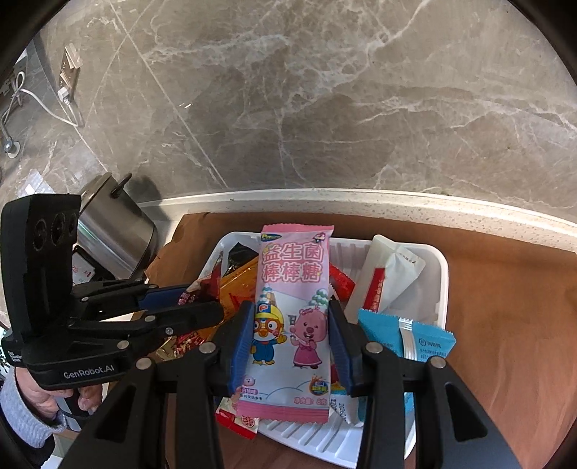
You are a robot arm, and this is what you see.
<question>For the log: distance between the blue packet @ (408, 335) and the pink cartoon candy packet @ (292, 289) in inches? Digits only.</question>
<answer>3.0</answer>
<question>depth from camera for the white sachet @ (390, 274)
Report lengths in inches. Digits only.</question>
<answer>6.6</answer>
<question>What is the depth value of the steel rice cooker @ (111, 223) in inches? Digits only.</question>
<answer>12.2</answer>
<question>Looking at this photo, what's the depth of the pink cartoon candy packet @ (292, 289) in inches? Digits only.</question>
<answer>4.6</answer>
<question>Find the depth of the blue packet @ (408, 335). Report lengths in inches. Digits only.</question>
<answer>4.4</answer>
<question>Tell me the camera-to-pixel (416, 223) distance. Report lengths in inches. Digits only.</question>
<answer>7.8</answer>
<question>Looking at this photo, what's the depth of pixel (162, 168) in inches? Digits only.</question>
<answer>13.2</answer>
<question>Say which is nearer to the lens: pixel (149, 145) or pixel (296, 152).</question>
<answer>pixel (296, 152)</answer>
